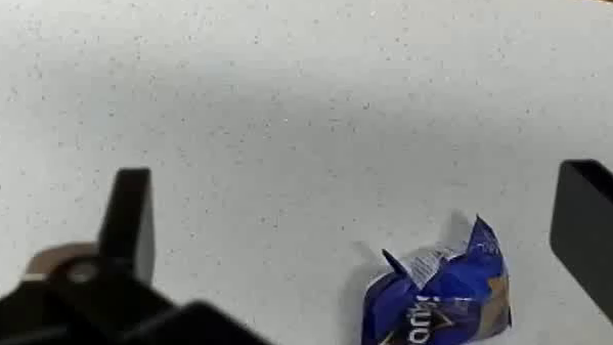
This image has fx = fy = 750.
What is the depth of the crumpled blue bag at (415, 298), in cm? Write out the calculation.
Actual size: about 10.8 cm
Edge pixels: (364, 315), (506, 269)
Apparent size = sqrt((506 - 364)^2 + (315 - 269)^2) = 149 px
Depth = focal length * actual size / apparent size = 750 * 10.8 / 149 = 54.4 cm
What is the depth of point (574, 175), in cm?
15.1
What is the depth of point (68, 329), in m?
0.11
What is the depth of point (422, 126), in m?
0.58
